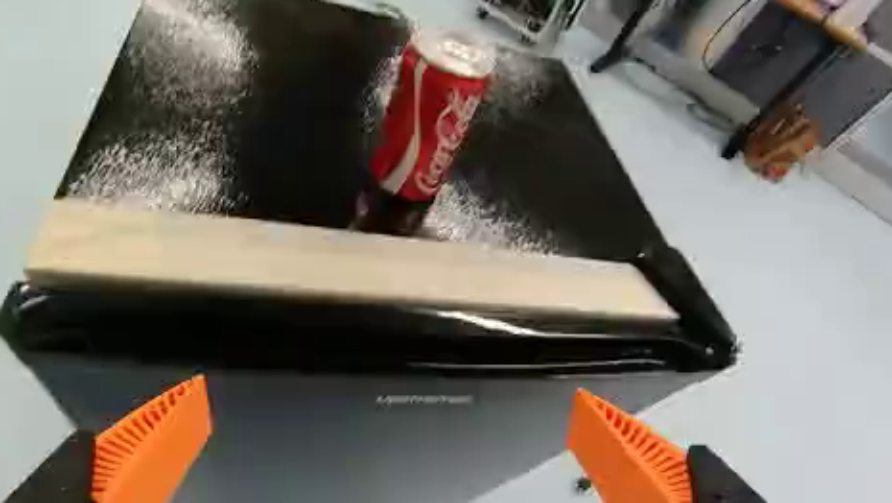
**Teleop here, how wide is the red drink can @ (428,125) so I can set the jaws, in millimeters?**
Around 59mm.

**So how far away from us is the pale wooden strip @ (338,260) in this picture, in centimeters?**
Around 30.8cm.

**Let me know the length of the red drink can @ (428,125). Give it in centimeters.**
Around 13.4cm.

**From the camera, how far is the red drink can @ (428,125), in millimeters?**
Around 299mm.

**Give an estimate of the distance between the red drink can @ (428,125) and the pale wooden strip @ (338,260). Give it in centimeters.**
Around 10.6cm.

